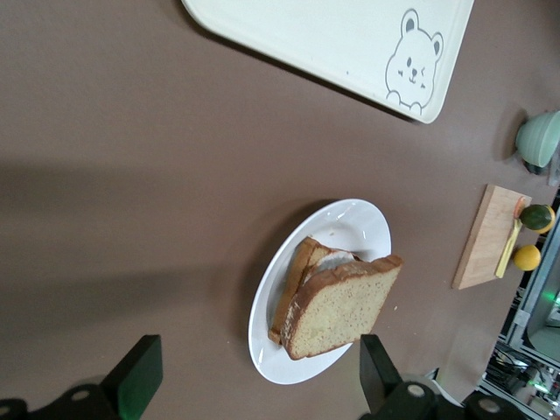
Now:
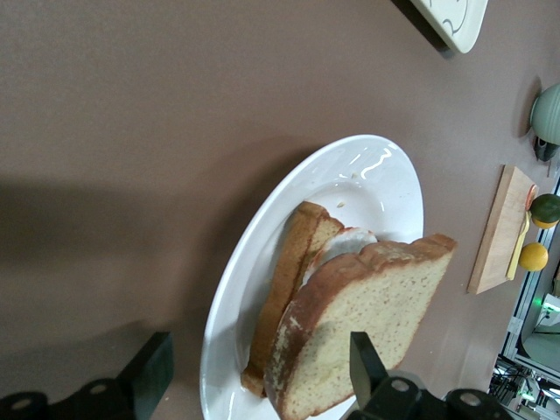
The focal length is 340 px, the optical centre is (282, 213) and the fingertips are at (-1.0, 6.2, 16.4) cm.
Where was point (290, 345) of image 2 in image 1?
[294, 316]
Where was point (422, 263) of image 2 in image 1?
[374, 275]
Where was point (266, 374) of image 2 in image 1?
[281, 331]
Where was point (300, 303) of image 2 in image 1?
[299, 295]
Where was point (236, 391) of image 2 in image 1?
[266, 341]
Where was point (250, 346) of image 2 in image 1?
[274, 317]
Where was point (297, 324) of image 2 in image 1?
[297, 306]
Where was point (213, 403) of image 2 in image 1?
[255, 347]
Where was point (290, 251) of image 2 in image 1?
[297, 265]
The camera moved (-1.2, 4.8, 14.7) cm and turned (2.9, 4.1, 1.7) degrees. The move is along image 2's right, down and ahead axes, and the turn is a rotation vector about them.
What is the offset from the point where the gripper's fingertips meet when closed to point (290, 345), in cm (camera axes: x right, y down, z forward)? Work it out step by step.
Same point in image 1: (294, 316)
Lens distortion: small
Without the rotation = (294, 316) rotated by (-2.9, -4.1, -1.7) degrees = (273, 335)
Shift in x = 273 − 290 = -17 px
Pixels from centre = 273 − 282 = -9 px
Depth = (focal length × move right − pixels from centre × move ahead) / shift = (340 × (-1.2) − (-9) × 14.7) / (-17) = (-408 − (-132.3)) / (-17) = -275.7 / (-17) = 16.2 cm
Right of the camera = (x − centre x) × depth / focal length = (290 − 282) × 16.2 / 340 = 0.4 cm
Down from the camera = (y − centre y) × depth / focal length = (345 − 213) × 16.2 / 340 = 6.3 cm
From the fingertips = (right, down, depth) − fingertips = (0.4, 6.3, 16.2) − (-1.0, 6.2, 16.4) = (1.4, 0.1, -0.2) cm
Between the fingers? yes
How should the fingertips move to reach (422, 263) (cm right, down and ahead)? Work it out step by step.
Same point in image 1: (374, 275)
Lens distortion: small
Without the rotation = (374, 275) rotated by (-2.9, -4.1, -1.7) degrees = (351, 289)
Shift in x = 351 − 422 = -71 px
Pixels from centre = 351 − 282 = 69 px
Depth = (focal length × move right − pixels from centre × move ahead) / shift = (340 × (-1.2) − 69 × 14.7) / (-71) = (-408 − 1014.3) / (-71) = -1422.3 / (-71) = 20.0 cm
Right of the camera = (x − centre x) × depth / focal length = (422 − 282) × 20.0 / 340 = 8.2 cm
Down from the camera = (y − centre y) × depth / focal length = (263 − 213) × 20.0 / 340 = 2.9 cm
From the fingertips = (right, down, depth) − fingertips = (8.2, 2.9, 20.0) − (-1.0, 6.2, 16.4) = (9.2, -3.3, 3.6) cm
Between the fingers? no
